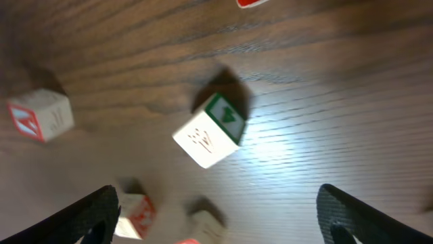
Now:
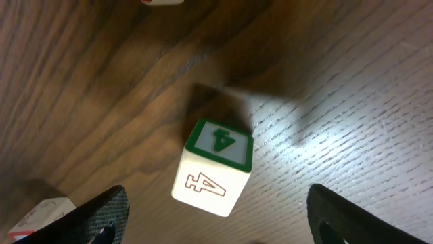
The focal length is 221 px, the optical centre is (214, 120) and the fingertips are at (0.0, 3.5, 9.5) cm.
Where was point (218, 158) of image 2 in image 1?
[222, 127]
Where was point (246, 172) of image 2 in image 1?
[236, 145]
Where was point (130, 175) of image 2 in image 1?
[135, 106]
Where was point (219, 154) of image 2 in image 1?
[223, 125]
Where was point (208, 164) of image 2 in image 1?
[214, 128]
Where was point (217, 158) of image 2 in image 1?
[222, 126]
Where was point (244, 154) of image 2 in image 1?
[238, 132]
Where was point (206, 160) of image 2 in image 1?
[214, 124]
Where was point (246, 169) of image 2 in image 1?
[237, 143]
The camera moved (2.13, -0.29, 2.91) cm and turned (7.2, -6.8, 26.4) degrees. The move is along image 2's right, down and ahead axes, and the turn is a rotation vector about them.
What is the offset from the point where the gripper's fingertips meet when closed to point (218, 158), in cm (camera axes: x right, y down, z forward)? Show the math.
In image 1: (222, 127)
Lens distortion: small
Corrected for the turn = (222, 127) rotated by (-7.2, 6.8, -26.4) degrees = (257, 144)
Parallax in x = 257 - 218 = 39 px
Pixels from centre = 257 - 214 = 43 px
Depth = (focal length * move right - pixels from centre * move ahead) / parallax = (221 * 2.13 - 43 * 2.91) / 39 = (470.73 - 125.13) / 39 = 345.6 / 39 = 8.9 cm
Right of the camera = (x - centre x) * depth / focal length = (218 - 214) * 8.9 / 221 = 0.2 cm
Down from the camera = (y - centre y) * depth / focal length = (158 - 120) * 8.9 / 221 = 1.5 cm
From the fingertips = (right, down, depth) - fingertips = (0.2, 1.5, 8.9) - (0.0, 3.5, 9.5) = (0.2, -2.0, -0.6) cm
Between the fingers? no
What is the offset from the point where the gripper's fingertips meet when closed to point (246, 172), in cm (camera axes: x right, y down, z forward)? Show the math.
In image 1: (236, 145)
Lens distortion: small
Corrected for the turn = (236, 145) rotated by (-7.2, 6.8, -26.4) degrees = (278, 154)
Parallax in x = 278 - 246 = 32 px
Pixels from centre = 278 - 214 = 64 px
Depth = (focal length * move right - pixels from centre * move ahead) / parallax = (221 * 2.13 - 64 * 2.91) / 32 = (470.73 - 186.24) / 32 = 284.49 / 32 = 8.9 cm
Right of the camera = (x - centre x) * depth / focal length = (246 - 214) * 8.9 / 221 = 1.3 cm
Down from the camera = (y - centre y) * depth / focal length = (172 - 120) * 8.9 / 221 = 2.1 cm
From the fingertips = (right, down, depth) - fingertips = (1.3, 2.1, 8.9) - (0.0, 3.5, 9.5) = (1.3, -1.4, -0.6) cm
Between the fingers? maybe
